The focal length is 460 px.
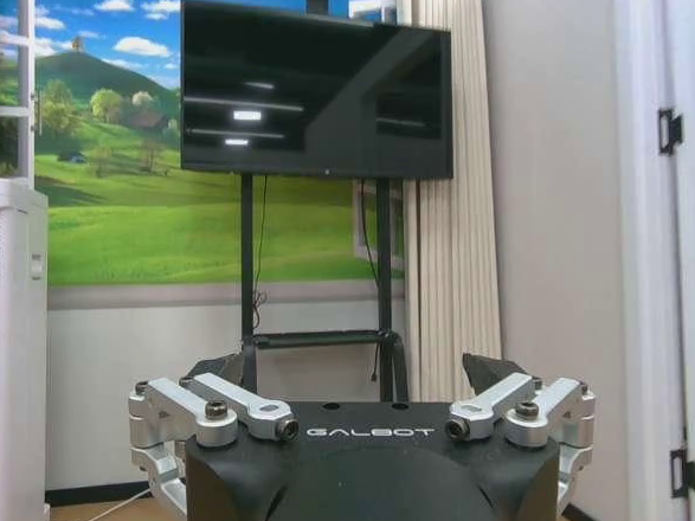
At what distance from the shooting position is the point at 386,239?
1.781 metres

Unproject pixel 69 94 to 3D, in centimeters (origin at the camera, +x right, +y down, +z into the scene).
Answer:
(-100.2, -60.0, 161.3)

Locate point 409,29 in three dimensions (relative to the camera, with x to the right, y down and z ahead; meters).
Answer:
(0.221, -0.838, 1.666)

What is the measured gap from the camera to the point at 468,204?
5.978ft

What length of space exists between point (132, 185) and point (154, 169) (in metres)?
0.098

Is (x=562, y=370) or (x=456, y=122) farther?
(x=456, y=122)

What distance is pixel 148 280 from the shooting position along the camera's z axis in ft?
5.499

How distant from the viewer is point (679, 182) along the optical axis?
50.26 inches

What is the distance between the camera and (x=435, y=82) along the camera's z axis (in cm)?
169.1

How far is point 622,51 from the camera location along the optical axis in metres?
1.292

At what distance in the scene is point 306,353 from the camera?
1817 millimetres

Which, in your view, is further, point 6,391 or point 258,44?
point 258,44

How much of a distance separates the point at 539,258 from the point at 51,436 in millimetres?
1833

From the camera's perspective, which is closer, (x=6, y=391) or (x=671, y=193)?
(x=6, y=391)

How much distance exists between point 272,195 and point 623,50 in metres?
1.209

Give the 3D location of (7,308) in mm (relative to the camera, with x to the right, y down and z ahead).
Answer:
(-854, 121, 1124)

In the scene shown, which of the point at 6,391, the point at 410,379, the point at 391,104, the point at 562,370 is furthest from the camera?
the point at 410,379

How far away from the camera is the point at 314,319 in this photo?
5.982 feet

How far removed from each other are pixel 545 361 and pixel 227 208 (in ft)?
4.185

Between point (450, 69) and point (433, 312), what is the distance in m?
0.909

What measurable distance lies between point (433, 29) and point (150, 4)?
1.057 metres

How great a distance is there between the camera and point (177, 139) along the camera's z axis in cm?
170.1

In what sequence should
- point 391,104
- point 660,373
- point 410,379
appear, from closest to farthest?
point 660,373 → point 391,104 → point 410,379
